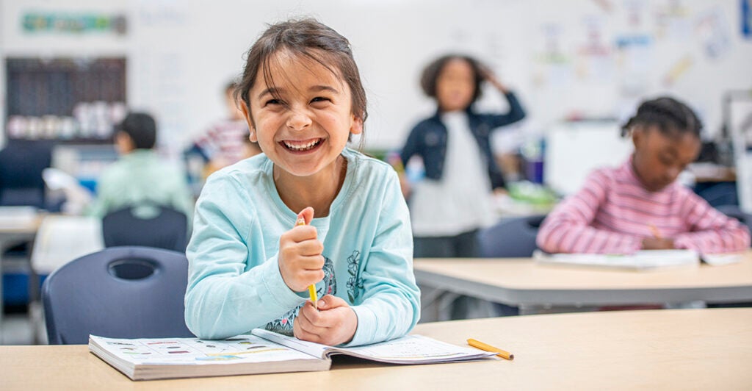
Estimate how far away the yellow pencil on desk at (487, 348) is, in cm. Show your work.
Edge pixels: (466, 340), (513, 358)
Actual size ≈ 6.7 cm
Size in pixels = √((513 − 466)² + (358 − 340)²) = 50 px
Focal length ≈ 830 px
Depth = focal length × actual size / size in pixels = 830 × 6.7 / 50 = 111.2 cm
